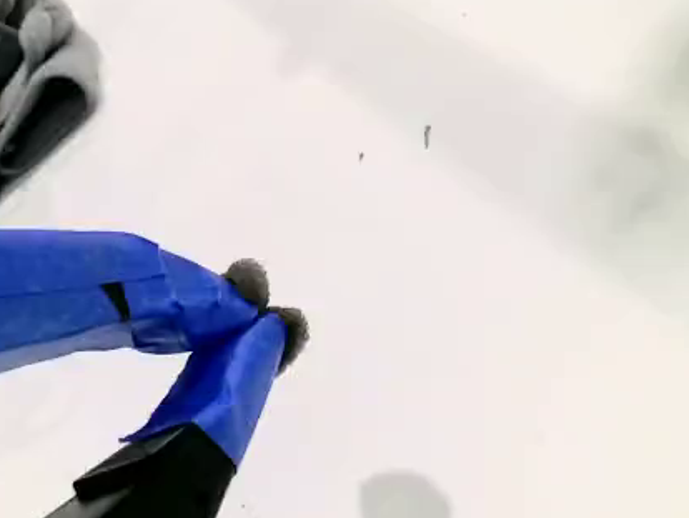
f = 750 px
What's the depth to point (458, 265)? Roughly 19.3 cm.
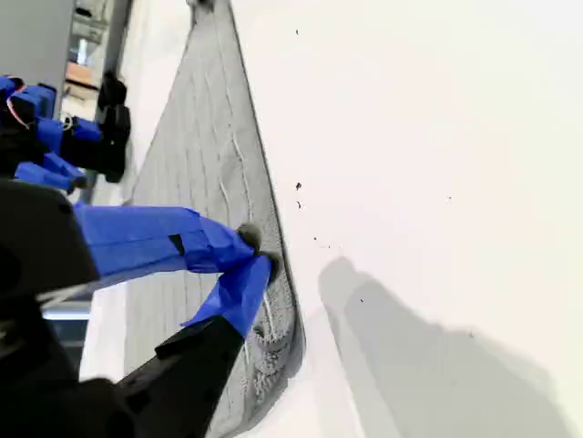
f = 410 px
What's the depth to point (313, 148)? Roughly 16.8 cm.
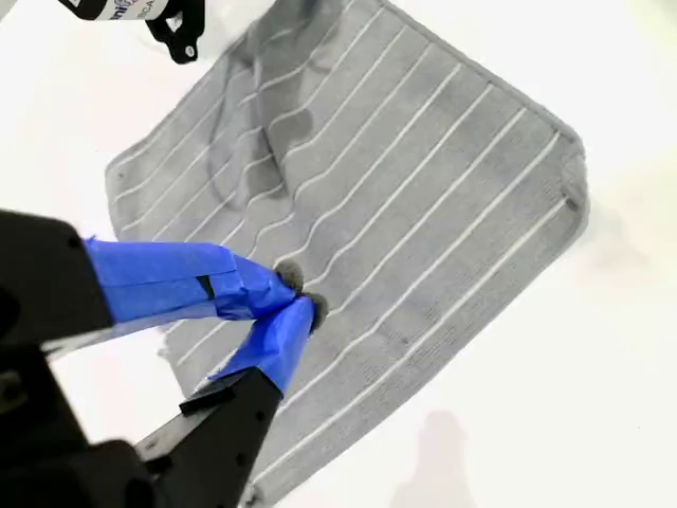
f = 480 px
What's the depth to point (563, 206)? Roughly 23.6 cm.
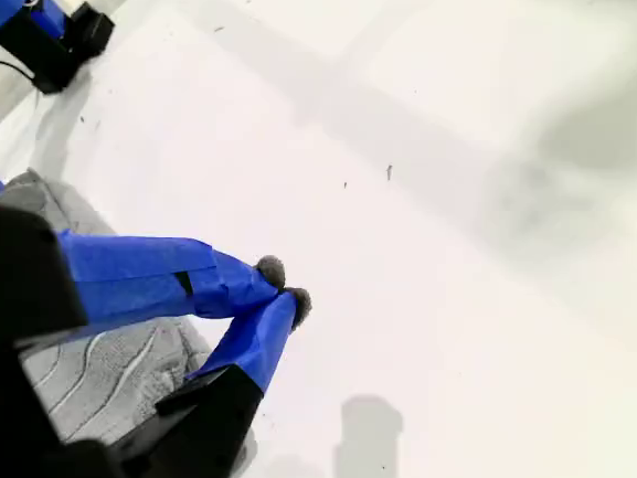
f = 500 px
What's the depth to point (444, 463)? Roughly 15.1 cm.
